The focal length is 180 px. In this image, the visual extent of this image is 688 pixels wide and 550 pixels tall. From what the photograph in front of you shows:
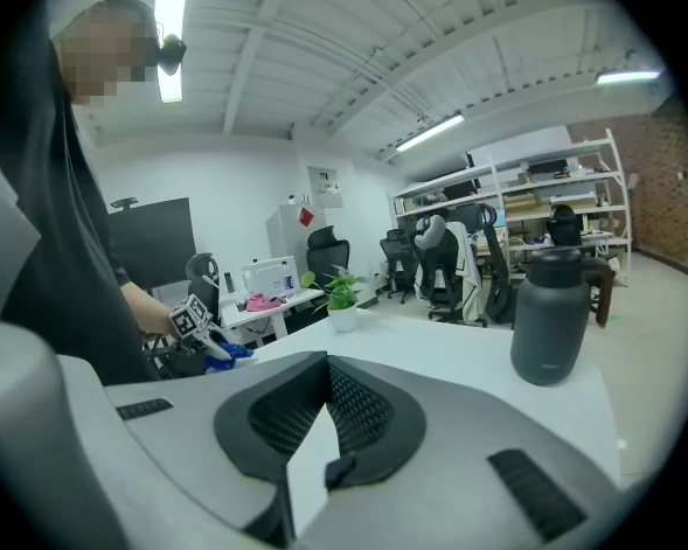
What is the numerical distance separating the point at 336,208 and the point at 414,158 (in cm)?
241.8

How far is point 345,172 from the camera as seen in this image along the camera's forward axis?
2445 mm

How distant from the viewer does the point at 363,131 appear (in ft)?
8.013

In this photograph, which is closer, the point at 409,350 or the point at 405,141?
the point at 409,350

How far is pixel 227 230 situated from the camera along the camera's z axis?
165.6 centimetres

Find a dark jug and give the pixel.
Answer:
(553, 317)

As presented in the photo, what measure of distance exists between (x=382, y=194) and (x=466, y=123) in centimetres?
213.8

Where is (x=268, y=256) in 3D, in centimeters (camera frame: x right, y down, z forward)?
(-89.4, -21.7, 194.9)

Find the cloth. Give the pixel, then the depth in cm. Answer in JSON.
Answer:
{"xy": [241, 350], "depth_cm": 42.1}

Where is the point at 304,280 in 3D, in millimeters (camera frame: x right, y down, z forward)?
(-122, 18, 531)

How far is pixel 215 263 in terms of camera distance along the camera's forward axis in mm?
1023

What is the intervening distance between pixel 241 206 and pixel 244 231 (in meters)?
0.308

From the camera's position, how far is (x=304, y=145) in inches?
79.91

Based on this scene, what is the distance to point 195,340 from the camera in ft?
1.114

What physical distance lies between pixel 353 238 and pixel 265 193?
1360 millimetres

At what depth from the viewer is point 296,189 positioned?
2.137 m

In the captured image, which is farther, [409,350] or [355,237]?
[355,237]

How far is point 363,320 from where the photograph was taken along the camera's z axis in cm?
63.2

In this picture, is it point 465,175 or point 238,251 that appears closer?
point 238,251
